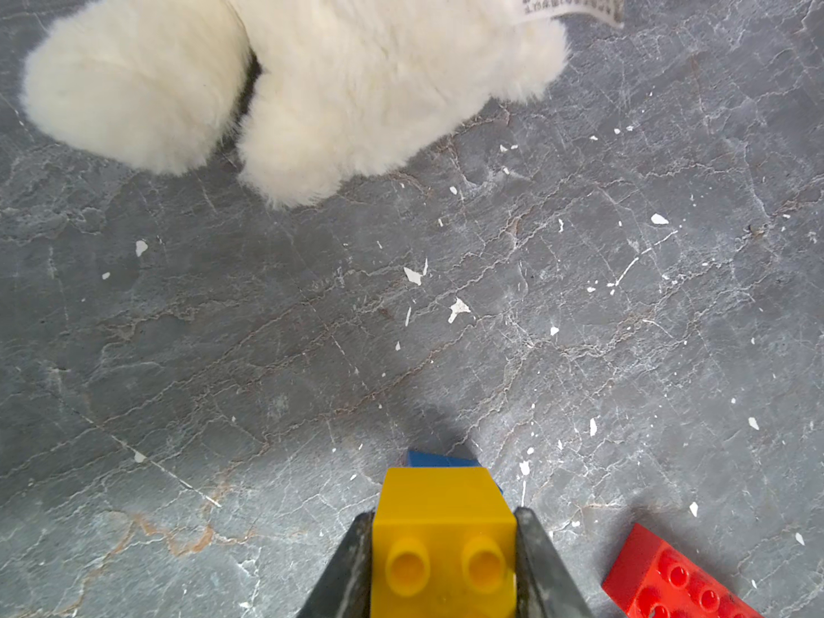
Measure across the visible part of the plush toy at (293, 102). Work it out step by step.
True span ≈ 14.4 cm
Endpoints: (23, 102), (485, 102)
Span in the image = 485 − 23 = 462 px
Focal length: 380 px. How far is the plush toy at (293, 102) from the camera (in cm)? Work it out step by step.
Distance = focal length × true span / span in the image = 380 × 14.4 / 462 = 11.8 cm
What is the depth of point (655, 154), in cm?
19.4
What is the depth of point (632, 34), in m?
0.198
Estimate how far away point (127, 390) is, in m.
0.151
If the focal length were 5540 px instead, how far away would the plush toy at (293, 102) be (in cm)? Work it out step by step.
Distance = focal length × true span / span in the image = 5540 × 14.4 / 462 = 172.7 cm
